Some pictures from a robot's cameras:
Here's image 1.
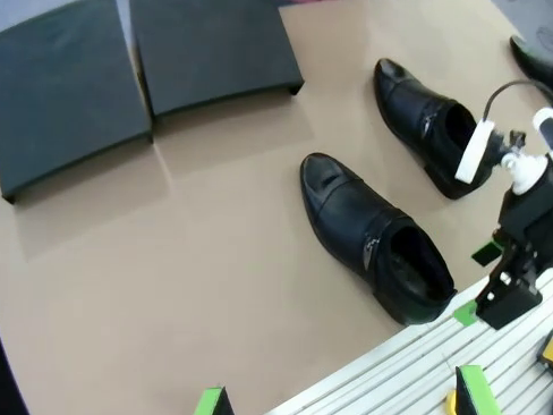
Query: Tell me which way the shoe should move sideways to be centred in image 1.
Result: left
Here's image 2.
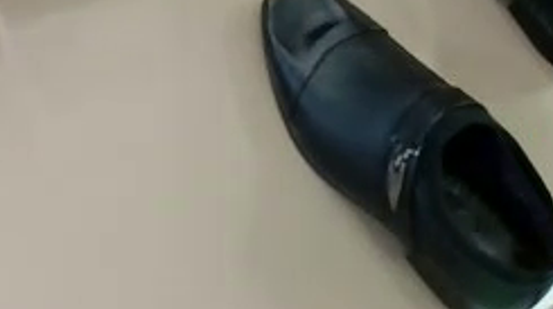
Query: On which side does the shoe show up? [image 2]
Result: right
